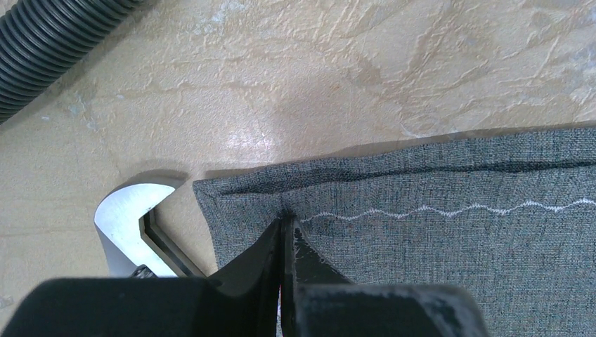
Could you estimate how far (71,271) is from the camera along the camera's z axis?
6.86 inches

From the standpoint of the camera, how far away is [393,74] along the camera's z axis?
12.8cm

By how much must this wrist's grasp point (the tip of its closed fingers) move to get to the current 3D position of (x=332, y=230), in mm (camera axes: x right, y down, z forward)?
(22, 5, 3)

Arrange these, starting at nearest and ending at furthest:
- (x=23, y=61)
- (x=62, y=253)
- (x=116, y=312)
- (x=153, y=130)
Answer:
1. (x=116, y=312)
2. (x=23, y=61)
3. (x=153, y=130)
4. (x=62, y=253)

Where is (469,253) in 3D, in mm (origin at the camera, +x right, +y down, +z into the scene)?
(83, 41, 149)

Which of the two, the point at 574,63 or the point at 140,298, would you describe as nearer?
the point at 140,298

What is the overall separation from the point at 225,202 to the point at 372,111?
81 mm

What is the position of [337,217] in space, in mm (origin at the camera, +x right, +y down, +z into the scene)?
(17, 22, 147)

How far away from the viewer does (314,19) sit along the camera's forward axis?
0.12m

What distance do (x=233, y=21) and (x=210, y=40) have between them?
0.01m

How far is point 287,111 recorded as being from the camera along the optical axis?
0.14m

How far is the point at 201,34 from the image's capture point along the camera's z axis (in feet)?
0.43

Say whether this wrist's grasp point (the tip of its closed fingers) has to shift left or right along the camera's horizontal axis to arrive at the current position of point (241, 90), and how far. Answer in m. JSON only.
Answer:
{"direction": "left", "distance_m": 0.020}

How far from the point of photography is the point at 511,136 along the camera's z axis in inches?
5.10

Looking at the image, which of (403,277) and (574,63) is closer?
(574,63)

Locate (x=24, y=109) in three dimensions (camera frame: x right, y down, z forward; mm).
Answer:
(-136, -31, 147)

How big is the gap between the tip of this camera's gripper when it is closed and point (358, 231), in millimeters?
36

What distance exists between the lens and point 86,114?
14.5cm

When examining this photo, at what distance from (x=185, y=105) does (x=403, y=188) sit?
4.26 inches

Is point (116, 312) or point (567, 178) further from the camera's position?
point (567, 178)

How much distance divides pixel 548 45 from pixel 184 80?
15.3 cm

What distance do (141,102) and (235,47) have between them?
0.171 feet

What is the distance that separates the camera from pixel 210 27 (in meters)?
0.13

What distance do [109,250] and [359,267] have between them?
0.420 feet

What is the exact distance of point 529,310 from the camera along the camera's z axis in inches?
6.10

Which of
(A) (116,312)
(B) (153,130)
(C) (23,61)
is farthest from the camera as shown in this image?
(B) (153,130)

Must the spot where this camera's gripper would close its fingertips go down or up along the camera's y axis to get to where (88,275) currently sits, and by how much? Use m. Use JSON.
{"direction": "down", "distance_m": 0.036}
